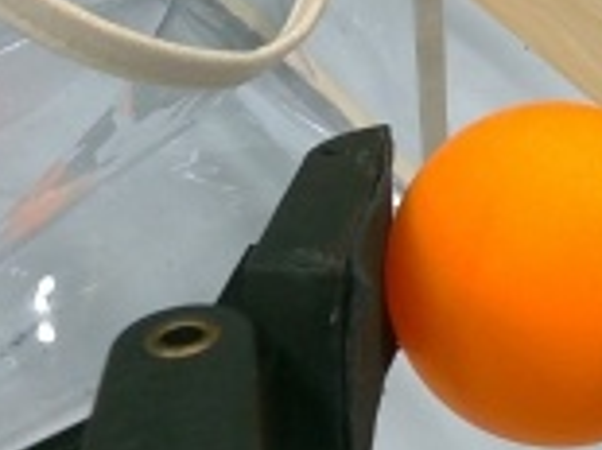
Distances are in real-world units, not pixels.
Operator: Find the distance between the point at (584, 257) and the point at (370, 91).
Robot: Close to 32.6 cm.
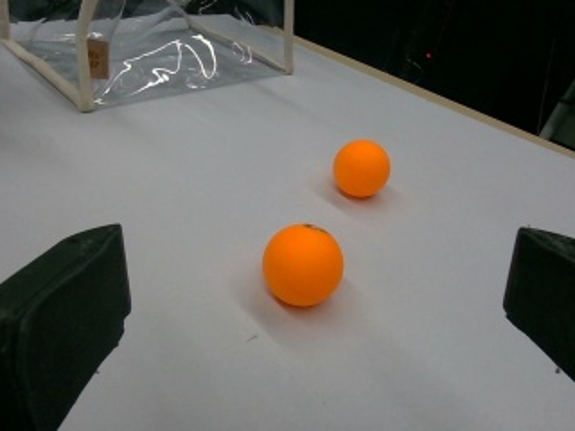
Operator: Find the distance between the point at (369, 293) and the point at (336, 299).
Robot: Close to 2.0 cm.
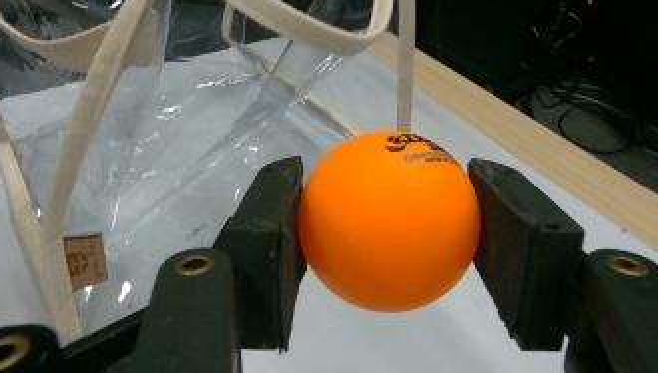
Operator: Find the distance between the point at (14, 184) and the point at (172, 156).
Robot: Close to 10.6 cm.
